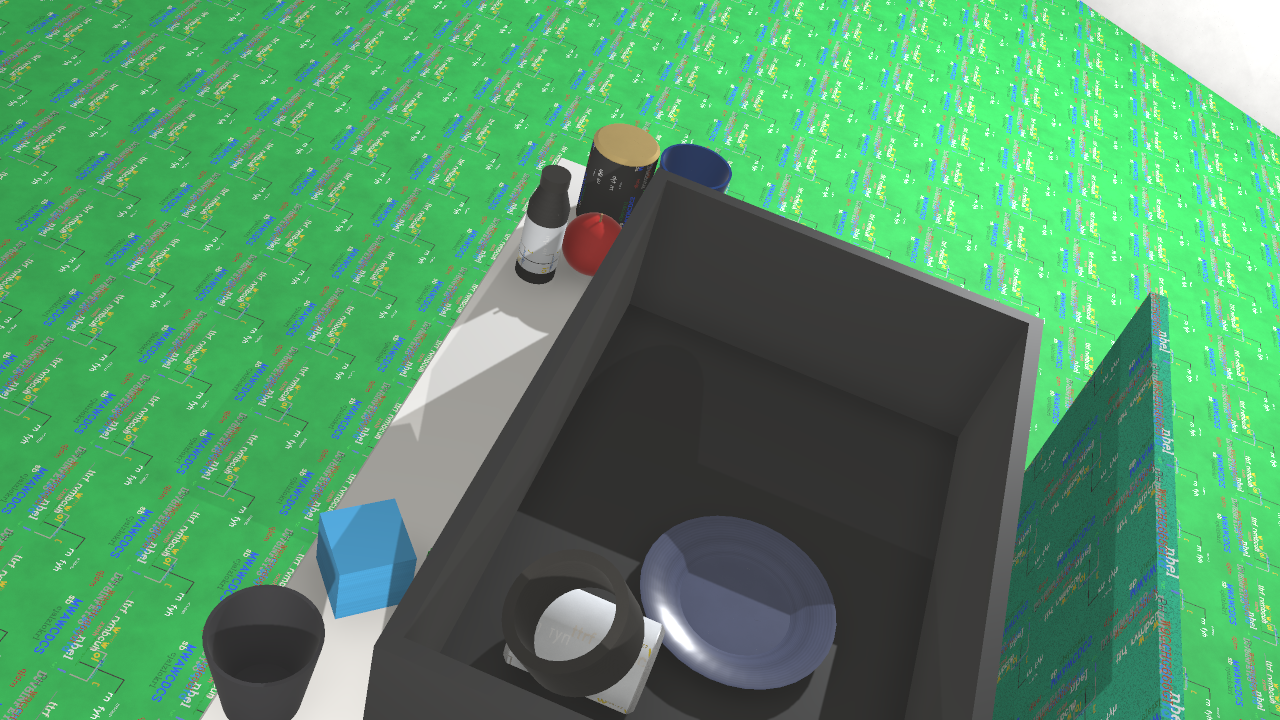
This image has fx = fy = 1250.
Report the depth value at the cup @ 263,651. 36.9 inches
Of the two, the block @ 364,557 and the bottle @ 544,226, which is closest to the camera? the block
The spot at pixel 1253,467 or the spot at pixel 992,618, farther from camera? the spot at pixel 1253,467
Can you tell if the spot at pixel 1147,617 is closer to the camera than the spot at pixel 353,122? yep
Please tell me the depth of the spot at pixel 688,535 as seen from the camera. 43.7 inches
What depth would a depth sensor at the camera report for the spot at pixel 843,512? 46.8 inches
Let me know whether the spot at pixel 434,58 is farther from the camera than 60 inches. yep
